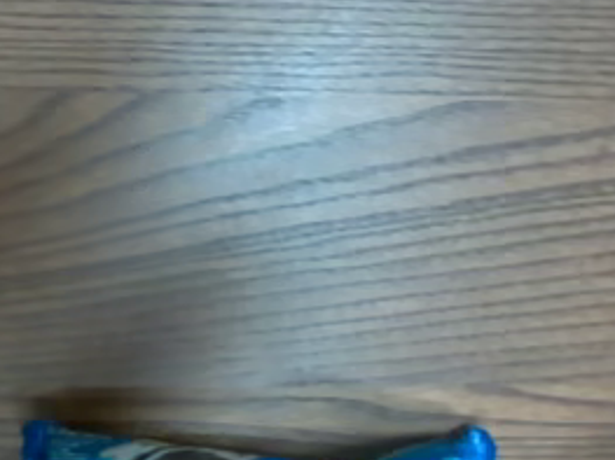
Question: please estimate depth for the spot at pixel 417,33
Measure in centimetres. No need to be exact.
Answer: 32 centimetres

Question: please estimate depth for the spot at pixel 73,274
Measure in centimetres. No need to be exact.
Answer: 30 centimetres

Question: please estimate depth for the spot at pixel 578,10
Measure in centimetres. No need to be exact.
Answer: 33 centimetres

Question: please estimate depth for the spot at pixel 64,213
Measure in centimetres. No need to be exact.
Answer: 29 centimetres

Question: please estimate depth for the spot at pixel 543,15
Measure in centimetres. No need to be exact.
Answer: 33 centimetres

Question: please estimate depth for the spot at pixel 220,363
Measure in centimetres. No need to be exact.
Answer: 31 centimetres

